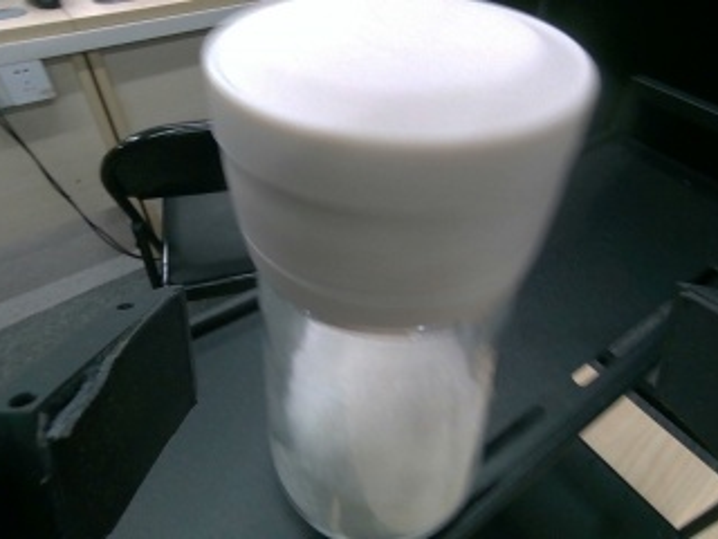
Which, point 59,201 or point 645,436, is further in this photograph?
point 59,201

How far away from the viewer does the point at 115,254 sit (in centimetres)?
153.3

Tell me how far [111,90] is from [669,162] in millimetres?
1278

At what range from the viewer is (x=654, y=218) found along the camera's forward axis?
0.298m

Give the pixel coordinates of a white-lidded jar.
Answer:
[396, 259]

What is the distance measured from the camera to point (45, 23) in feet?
3.453

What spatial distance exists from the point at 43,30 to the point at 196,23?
13.28 inches

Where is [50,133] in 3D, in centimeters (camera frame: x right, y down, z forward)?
(-75.3, -33.2, 120.3)

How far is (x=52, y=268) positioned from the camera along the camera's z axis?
56.27 inches

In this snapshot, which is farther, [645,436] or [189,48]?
[189,48]

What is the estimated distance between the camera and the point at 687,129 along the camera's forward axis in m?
0.322

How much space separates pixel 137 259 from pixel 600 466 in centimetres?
143.3

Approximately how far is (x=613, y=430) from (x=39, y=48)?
128.8 centimetres

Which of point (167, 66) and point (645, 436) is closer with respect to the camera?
point (645, 436)

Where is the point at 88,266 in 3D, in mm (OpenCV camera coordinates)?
(-816, -10, 1490)

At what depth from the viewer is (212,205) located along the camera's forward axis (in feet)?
3.586

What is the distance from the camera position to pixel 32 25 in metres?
1.043

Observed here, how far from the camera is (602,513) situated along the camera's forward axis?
423 millimetres
